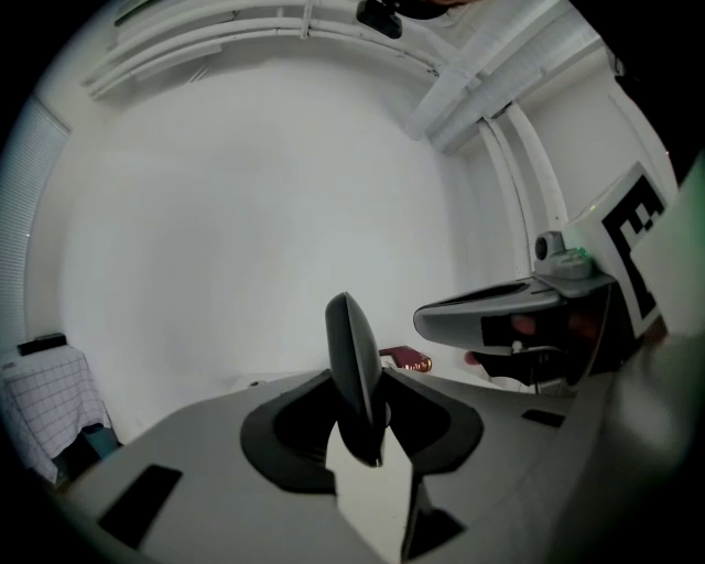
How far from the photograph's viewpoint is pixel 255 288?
0.55m

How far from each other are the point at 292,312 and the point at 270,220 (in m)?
0.36

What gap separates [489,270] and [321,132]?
1214 mm

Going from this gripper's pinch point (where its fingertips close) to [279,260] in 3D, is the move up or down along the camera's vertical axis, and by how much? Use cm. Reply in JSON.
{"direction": "up", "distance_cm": 13.9}

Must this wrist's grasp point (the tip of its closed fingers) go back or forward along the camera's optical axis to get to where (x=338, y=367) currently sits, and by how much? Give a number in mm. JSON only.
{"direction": "back", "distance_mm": 21}

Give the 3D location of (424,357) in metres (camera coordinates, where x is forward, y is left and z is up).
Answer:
(0.548, -0.258, -0.269)

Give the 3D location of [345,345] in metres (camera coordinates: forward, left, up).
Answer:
(0.095, 0.005, -0.037)

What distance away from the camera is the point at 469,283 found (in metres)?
0.81

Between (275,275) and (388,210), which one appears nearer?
(275,275)

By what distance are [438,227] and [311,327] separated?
0.77 m

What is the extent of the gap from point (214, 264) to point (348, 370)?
679 mm

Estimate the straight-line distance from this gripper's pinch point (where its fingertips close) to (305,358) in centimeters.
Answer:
55.9

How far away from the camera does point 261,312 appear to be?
0.55 m

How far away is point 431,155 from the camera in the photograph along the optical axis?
808mm

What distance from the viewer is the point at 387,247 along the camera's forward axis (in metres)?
0.69

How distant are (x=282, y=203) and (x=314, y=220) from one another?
0.15 m

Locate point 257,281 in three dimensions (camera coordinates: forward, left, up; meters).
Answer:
(0.553, 0.349, 0.009)

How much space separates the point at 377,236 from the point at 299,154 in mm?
512

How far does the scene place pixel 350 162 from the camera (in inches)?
26.38

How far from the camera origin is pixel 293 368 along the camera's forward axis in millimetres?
569

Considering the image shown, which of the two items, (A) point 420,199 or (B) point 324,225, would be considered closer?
(B) point 324,225

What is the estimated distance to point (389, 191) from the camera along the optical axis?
71.2cm

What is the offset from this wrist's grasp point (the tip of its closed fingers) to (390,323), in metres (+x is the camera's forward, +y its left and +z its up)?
(0.569, -0.147, -0.113)

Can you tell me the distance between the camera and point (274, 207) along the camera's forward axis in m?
0.58
